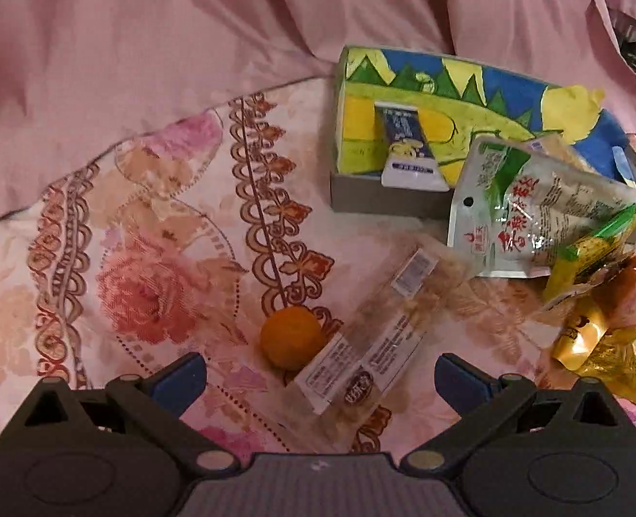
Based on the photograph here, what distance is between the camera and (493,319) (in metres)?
0.21

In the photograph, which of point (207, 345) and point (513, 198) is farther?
point (513, 198)

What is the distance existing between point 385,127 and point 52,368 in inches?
12.43

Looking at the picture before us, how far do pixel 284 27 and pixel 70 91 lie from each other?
287 millimetres

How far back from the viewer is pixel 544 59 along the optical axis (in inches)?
16.70

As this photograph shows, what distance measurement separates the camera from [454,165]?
298 mm

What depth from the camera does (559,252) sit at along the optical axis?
0.633 ft

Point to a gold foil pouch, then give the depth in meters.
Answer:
[618, 359], 0.183 meters

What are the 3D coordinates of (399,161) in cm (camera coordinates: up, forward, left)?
(6.8, 24.1, -5.7)

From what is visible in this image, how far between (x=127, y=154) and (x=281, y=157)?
13.9 cm

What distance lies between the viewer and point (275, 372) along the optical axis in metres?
0.19

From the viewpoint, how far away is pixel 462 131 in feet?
1.09

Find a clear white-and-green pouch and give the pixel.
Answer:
[527,209]

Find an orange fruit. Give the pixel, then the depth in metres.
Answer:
(292, 337), 0.185 metres

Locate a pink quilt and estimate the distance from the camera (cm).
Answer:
(174, 31), 35.8 cm

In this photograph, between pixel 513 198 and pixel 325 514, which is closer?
pixel 325 514

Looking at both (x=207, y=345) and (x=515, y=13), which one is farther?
(x=515, y=13)

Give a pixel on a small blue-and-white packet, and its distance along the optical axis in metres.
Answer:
(403, 142), 0.265 metres

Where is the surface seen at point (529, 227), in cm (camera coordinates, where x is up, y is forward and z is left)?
(2.3, 22.3, -15.0)

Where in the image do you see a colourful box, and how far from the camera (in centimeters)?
(415, 98), 36.7 centimeters

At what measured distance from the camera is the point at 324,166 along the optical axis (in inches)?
11.47

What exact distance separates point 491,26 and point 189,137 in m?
0.45

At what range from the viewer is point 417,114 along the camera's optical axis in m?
0.34
